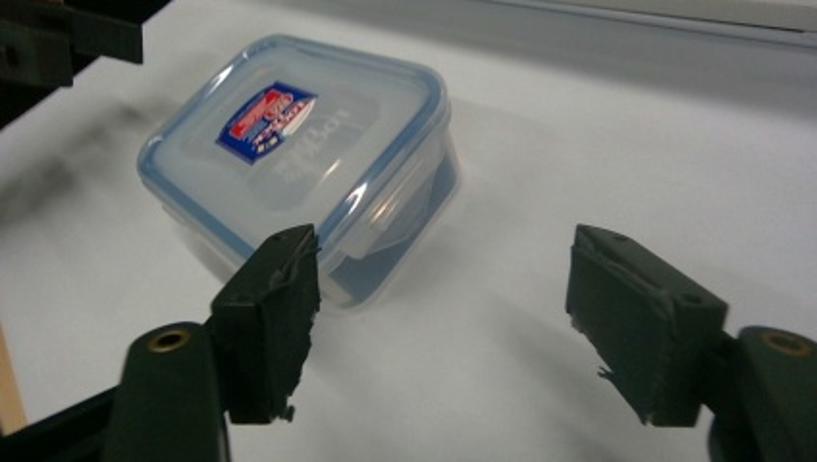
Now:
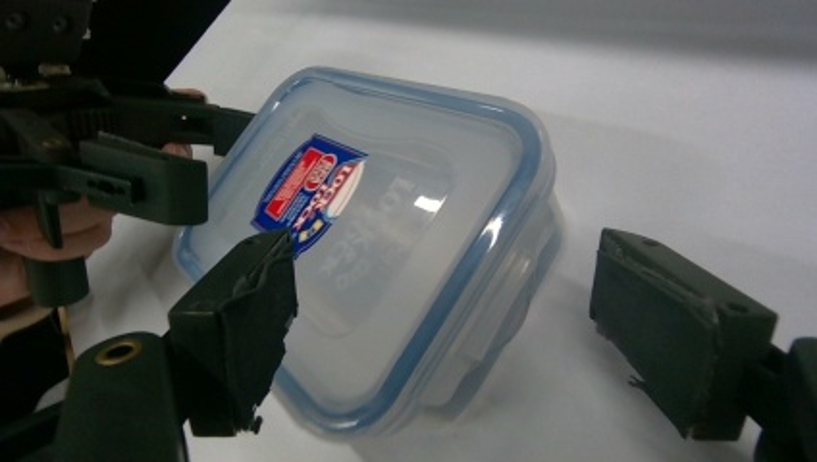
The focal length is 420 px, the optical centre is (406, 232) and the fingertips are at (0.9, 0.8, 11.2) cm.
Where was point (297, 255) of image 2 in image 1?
[255, 161]
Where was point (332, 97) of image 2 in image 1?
[292, 56]
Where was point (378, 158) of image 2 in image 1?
[326, 98]
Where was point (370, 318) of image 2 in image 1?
[310, 199]
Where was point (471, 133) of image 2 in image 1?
[396, 85]
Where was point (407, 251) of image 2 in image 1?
[338, 157]
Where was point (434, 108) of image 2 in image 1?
[373, 67]
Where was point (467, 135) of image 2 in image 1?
[393, 86]
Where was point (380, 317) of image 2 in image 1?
[317, 198]
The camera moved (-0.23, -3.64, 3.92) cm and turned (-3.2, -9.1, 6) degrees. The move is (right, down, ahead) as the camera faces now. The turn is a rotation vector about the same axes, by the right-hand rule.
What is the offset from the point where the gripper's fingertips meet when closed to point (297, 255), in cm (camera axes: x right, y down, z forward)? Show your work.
Same point in image 1: (255, 161)
Lens distortion: small
Without the rotation = (255, 161) rotated by (3.2, 9.1, -6) degrees = (318, 153)
Disparity in y = 153 - 255 = -102 px
Pixels from centre = 153 - 232 = -79 px
Depth = (focal length * move down - pixels from centre * move ahead) / disparity = (420 * (-3.64) - (-79) * 3.92) / (-102) = (-1528.8 - (-309.68)) / (-102) = -1219.12 / (-102) = 12.0 cm
Right of the camera = (x - centre x) * depth / focal length = (297 - 406) * 12.0 / 420 = -3.1 cm
Down from the camera = (y - centre y) * depth / focal length = (255 - 232) * 12.0 / 420 = 0.7 cm
Offset = (right, down, depth) - fingertips = (-3.1, 0.7, 12.0) - (0.9, 0.8, 11.2) = (-4.0, -0.1, 0.8) cm
Is that point where the fingertips would close? maybe
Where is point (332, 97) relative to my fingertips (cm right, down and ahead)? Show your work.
Same point in image 1: (292, 56)
Lens distortion: small
Without the rotation = (292, 56) rotated by (3.2, 9.1, -6) degrees = (341, 44)
Disparity in y = 44 - 97 = -53 px
Pixels from centre = 44 - 232 = -188 px
Depth = (focal length * move down - pixels from centre * move ahead) / disparity = (420 * (-3.64) - (-188) * 3.92) / (-53) = (-1528.8 - (-736.96)) / (-53) = -791.84 / (-53) = 14.9 cm
Right of the camera = (x - centre x) * depth / focal length = (332 - 406) * 14.9 / 420 = -2.6 cm
Down from the camera = (y - centre y) * depth / focal length = (97 - 232) * 14.9 / 420 = -4.8 cm
Offset = (right, down, depth) - fingertips = (-2.6, -4.8, 14.9) - (0.9, 0.8, 11.2) = (-3.5, -5.6, 3.7) cm
Is that point where the fingertips would close? no
